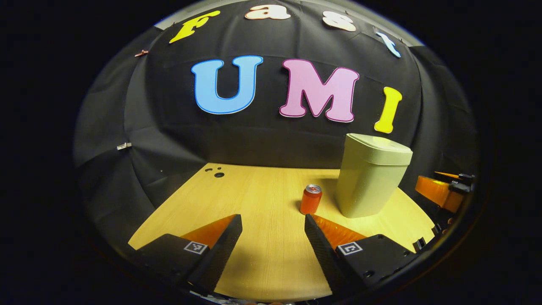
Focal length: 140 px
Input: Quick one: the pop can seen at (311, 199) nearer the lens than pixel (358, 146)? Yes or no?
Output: no
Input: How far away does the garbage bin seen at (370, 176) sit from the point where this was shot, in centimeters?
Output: 29.6 centimeters
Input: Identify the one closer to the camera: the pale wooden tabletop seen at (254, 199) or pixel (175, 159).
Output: the pale wooden tabletop seen at (254, 199)
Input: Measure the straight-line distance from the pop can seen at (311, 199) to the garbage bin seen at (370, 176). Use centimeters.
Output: 19.4 centimeters
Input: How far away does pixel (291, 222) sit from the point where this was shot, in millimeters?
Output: 386 millimeters
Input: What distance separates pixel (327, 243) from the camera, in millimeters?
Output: 84 millimeters
